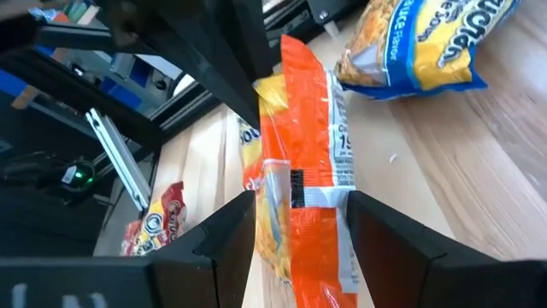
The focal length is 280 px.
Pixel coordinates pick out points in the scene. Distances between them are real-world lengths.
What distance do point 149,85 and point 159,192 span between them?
202.3cm

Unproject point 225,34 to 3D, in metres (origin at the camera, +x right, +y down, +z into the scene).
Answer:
(-0.024, -0.054, 0.122)

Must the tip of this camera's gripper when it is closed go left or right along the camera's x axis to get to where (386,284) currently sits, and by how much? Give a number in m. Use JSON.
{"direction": "right", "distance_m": 0.019}

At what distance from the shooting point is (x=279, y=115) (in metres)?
0.115

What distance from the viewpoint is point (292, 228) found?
105mm

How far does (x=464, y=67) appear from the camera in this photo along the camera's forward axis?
0.153 meters

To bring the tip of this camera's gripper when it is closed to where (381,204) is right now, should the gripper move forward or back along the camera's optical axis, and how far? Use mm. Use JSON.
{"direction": "back", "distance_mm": 20}

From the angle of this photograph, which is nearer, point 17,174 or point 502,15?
point 502,15

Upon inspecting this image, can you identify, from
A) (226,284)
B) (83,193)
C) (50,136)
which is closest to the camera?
(226,284)

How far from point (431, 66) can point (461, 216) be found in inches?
3.49

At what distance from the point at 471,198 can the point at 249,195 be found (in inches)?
5.21

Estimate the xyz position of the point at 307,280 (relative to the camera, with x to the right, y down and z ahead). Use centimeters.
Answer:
(1.1, 4.9, 10.7)

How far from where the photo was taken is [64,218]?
204.5 cm

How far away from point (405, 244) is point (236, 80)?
0.301 ft

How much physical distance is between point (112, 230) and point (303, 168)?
2.494 meters

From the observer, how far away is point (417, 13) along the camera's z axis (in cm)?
18.1

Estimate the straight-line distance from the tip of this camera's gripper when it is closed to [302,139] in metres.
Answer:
0.025

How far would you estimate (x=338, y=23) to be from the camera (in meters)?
0.310

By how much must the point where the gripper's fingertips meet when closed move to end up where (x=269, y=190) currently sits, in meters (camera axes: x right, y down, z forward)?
(-0.014, -0.004, 0.004)

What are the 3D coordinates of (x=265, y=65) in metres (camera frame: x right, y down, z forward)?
(-0.006, -0.041, 0.126)

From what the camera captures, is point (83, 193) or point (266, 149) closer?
point (266, 149)

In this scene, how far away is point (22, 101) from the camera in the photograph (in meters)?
1.592

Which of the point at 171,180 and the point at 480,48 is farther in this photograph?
the point at 171,180

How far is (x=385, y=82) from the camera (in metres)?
0.193

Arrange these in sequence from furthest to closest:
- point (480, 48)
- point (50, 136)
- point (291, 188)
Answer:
point (50, 136) > point (480, 48) > point (291, 188)

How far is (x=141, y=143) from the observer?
0.418 meters

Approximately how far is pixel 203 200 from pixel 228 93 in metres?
0.206
